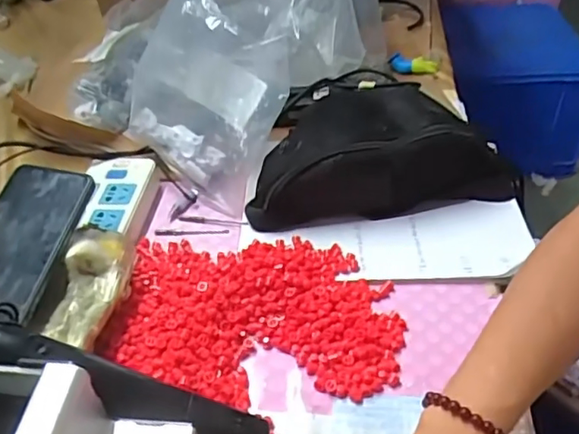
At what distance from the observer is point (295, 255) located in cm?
58.5

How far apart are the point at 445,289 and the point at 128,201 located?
1.157 feet

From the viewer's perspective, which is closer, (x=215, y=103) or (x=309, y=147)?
(x=309, y=147)

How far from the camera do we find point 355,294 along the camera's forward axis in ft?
1.784

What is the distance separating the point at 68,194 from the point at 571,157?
6.189ft

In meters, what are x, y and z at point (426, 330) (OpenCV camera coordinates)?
(0.123, 0.102, 0.520)

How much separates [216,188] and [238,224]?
0.059 m

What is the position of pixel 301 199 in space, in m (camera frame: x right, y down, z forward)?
(0.013, -0.019, 0.612)

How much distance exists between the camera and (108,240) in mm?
551

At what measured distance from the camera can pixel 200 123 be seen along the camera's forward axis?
0.747 metres

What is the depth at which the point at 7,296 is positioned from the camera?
47.6cm

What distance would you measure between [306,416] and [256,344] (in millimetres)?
83

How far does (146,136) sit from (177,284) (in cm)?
26.0

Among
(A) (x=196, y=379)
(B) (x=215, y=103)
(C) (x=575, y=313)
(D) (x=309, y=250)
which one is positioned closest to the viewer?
(C) (x=575, y=313)

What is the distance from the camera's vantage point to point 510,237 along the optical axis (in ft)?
1.941

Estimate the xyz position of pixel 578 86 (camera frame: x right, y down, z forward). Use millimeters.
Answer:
(940, -426, 1881)

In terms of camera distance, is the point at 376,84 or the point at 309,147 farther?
the point at 376,84

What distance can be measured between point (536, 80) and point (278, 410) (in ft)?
5.636

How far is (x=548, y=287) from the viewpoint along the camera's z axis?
38.6 centimetres

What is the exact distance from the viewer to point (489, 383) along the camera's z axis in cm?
38.0

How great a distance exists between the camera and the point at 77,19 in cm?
130.4

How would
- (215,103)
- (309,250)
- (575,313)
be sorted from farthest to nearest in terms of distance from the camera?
(215,103)
(309,250)
(575,313)

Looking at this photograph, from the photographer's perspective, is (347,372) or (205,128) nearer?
(347,372)
